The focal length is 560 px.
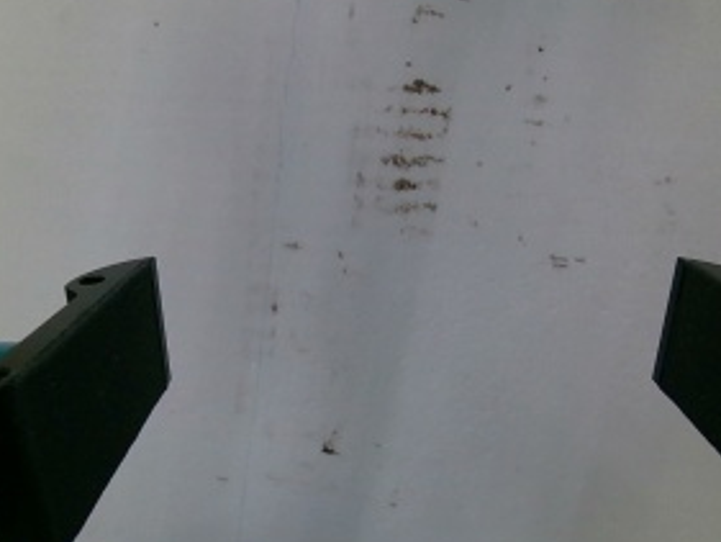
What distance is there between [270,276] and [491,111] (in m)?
0.130

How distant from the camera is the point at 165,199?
0.897 ft

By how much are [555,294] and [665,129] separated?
0.089m

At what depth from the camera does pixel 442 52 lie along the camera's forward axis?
25.6cm

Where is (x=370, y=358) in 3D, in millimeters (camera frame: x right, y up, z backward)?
(5, -43, -274)

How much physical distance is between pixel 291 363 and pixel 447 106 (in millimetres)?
144

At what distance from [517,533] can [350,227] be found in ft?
0.569

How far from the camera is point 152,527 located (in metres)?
0.292

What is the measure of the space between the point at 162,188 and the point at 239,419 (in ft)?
0.398

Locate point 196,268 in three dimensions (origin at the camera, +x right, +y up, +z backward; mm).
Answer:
(-81, 1, -276)

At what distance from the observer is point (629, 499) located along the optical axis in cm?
27.2

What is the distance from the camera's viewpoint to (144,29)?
10.45 inches

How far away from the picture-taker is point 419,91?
10.17 inches

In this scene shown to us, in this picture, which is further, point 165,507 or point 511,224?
point 165,507

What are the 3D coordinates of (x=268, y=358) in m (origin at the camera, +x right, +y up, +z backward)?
(-0.046, -0.043, -0.278)

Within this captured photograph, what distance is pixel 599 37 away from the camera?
0.819 ft

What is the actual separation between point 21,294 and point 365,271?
0.177 metres

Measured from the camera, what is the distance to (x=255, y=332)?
0.277 m

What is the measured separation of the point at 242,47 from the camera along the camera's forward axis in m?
0.263

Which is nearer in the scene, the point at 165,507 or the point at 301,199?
the point at 301,199
